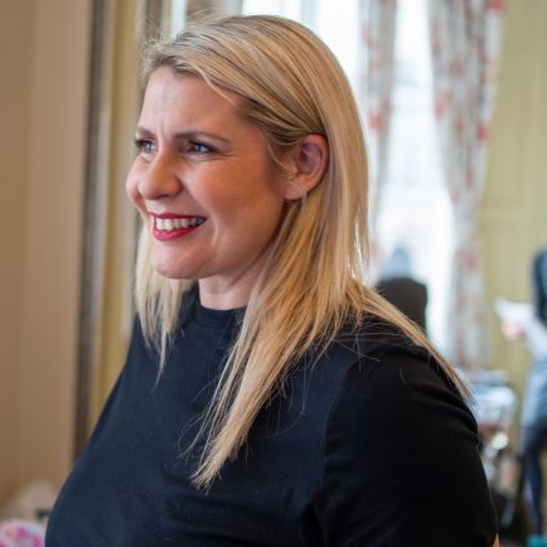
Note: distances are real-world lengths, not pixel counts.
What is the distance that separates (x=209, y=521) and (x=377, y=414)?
0.73 ft

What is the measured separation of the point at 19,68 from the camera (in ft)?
8.77

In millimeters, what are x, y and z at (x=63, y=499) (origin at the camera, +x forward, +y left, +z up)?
(1139, 259, -279)

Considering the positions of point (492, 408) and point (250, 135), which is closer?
point (250, 135)

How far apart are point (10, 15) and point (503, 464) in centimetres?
179

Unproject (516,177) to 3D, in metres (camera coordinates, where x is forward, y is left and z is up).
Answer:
(2.24, -0.58, 0.23)

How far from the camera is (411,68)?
2.33 metres

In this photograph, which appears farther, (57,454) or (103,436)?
(57,454)

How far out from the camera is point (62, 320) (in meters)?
2.76

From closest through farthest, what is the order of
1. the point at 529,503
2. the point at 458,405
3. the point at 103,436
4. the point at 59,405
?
the point at 458,405
the point at 103,436
the point at 529,503
the point at 59,405

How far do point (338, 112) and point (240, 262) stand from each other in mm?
200

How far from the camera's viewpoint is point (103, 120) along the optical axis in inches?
105

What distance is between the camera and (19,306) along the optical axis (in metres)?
2.77

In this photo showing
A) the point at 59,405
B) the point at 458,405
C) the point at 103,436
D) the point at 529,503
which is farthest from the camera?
the point at 59,405

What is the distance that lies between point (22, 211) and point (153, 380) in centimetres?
170

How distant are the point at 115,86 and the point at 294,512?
200 centimetres

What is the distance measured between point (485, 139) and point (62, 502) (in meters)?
1.49

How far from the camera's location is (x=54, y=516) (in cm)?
114

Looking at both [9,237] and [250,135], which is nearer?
[250,135]

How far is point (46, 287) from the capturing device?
2770 millimetres

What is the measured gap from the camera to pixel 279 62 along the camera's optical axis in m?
1.01

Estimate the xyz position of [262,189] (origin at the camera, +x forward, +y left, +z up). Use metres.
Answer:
(1.04, 0.01, 0.09)

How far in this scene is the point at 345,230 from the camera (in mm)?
1043
